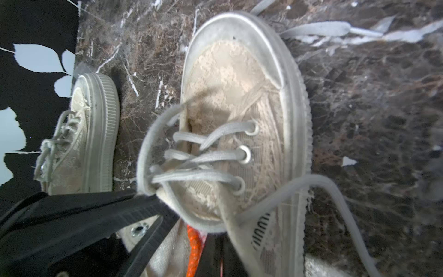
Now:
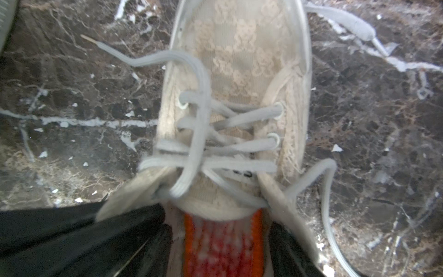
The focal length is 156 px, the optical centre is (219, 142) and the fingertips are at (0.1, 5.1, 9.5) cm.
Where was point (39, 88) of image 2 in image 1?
[128, 162]
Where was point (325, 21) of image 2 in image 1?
[293, 40]
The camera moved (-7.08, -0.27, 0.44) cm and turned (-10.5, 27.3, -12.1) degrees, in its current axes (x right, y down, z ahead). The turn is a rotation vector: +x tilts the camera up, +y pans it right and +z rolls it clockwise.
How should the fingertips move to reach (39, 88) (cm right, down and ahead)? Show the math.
Match in image 1: (128, 162)
Lens distortion: small
With the camera's turn undone = (128, 162) rotated by (10.5, -27.3, 12.1) degrees = (-28, 93)
Parallax in x = -28 - 39 = -67 px
Pixels from centre = -28 - 219 = -247 px
Depth = (focal length · move right - pixels from centre · move ahead) / parallax = (156 · (-7.08) - (-247) · 0.44) / (-67) = (-1104.48 - (-108.68)) / (-67) = -995.8 / (-67) = 14.9 cm
Right of the camera ≈ -17.2 cm
Down from the camera ≈ -4.8 cm
Offset = (right, down, depth) - fingertips = (-17.2, -4.8, 14.9) - (0.1, 5.1, 9.5) = (-17.3, -9.9, 5.4) cm
Between the fingers? no
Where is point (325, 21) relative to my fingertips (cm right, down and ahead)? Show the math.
Match in image 1: (293, 40)
Lens distortion: small
With the camera's turn undone = (293, 40) rotated by (10.5, -27.3, 12.1) degrees = (240, 23)
Parallax in x = 240 - 325 = -85 px
Pixels from centre = 240 - 219 = 21 px
Depth = (focal length · move right - pixels from centre · move ahead) / parallax = (156 · (-7.08) - 21 · 0.44) / (-85) = (-1104.48 - 9.24) / (-85) = -1113.72 / (-85) = 13.1 cm
Right of the camera ≈ 9.0 cm
Down from the camera ≈ -9.5 cm
Offset = (right, down, depth) - fingertips = (9.0, -9.5, 13.1) - (0.1, 5.1, 9.5) = (8.9, -14.6, 3.6) cm
Between the fingers? no
